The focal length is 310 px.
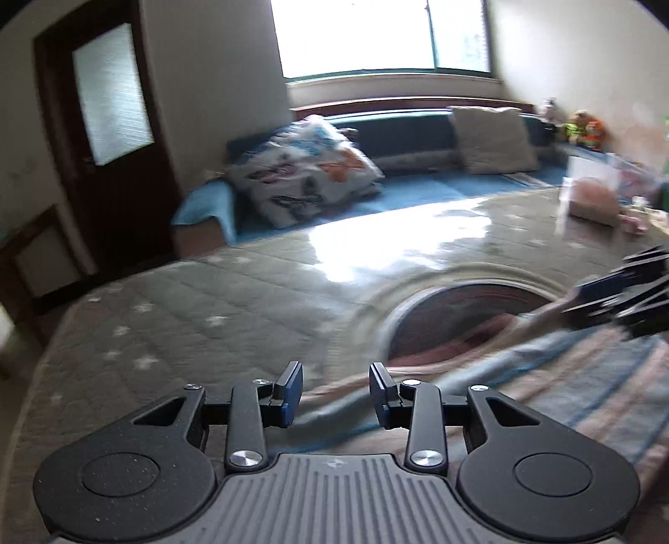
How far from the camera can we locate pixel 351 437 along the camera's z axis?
205mm

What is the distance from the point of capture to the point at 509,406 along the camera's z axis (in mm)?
79

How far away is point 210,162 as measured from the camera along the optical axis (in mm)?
1623

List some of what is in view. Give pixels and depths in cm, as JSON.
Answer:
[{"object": "dark door", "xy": [109, 126], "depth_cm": 150.4}, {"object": "butterfly pillow", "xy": [301, 176], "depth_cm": 132.8}, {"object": "beige cushion", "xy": [489, 138], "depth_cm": 162.4}, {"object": "blue sofa", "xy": [418, 184], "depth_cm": 153.9}]

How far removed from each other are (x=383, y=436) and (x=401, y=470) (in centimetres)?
15.8

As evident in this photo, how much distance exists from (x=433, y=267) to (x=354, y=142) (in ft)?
4.864

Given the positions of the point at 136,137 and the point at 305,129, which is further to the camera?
the point at 136,137

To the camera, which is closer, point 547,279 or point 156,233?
point 547,279

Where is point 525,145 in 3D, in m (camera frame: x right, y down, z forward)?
(1.263, -0.993, 1.635)

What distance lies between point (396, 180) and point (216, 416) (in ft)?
5.543

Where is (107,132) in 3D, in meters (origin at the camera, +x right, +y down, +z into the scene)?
(-1.621, -1.133, 1.523)

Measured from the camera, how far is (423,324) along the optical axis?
301 mm

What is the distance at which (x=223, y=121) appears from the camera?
151.9cm

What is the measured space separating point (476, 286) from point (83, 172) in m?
2.457

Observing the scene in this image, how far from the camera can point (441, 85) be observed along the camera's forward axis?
212.7cm

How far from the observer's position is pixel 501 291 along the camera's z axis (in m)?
0.325

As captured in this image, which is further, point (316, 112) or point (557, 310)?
point (316, 112)

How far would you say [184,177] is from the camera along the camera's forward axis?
5.334 feet
